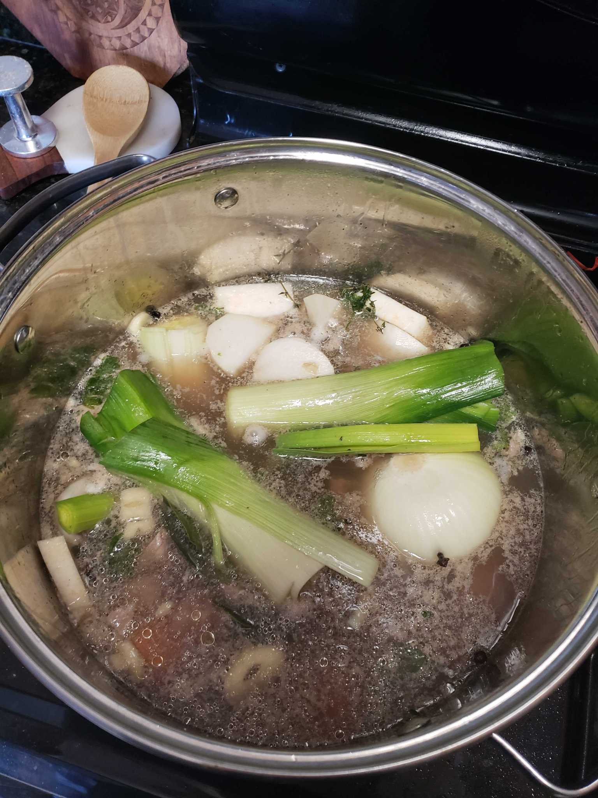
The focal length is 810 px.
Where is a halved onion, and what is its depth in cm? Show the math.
Pixel: (436, 504)
Edges: (371, 505), (500, 502)
Span in the image = √((500 - 371)² + (505 - 502)²) = 129 px
Real span ≈ 8.3 cm
Depth = focal length × real span / span in the image = 810 × 8.3 / 129 = 52.1 cm
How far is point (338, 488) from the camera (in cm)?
53.9
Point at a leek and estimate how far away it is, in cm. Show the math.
Pixel: (229, 493)
Edges: (124, 436), (375, 570)
Span in the image = √((375 - 124)² + (570 - 436)²) = 285 px
Real span ≈ 17.8 cm
Depth = focal length × real span / span in the image = 810 × 17.8 / 285 = 50.6 cm
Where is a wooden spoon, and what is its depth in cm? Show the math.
Pixel: (113, 108)
Edges: (94, 187), (121, 65)
Span in the image = √((121 - 94)² + (187 - 65)²) = 125 px
Real span ≈ 9.7 cm
Depth = focal length × real span / span in the image = 810 × 9.7 / 125 = 62.9 cm
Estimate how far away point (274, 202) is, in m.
0.565
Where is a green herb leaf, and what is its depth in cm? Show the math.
Pixel: (184, 535)
Edges: (164, 500), (202, 566)
Span in the image = √((202 - 164)² + (566 - 500)²) = 76 px
Real span ≈ 4.8 cm
Depth = focal length × real span / span in the image = 810 × 4.8 / 76 = 51.2 cm
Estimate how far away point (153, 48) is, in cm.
67.3
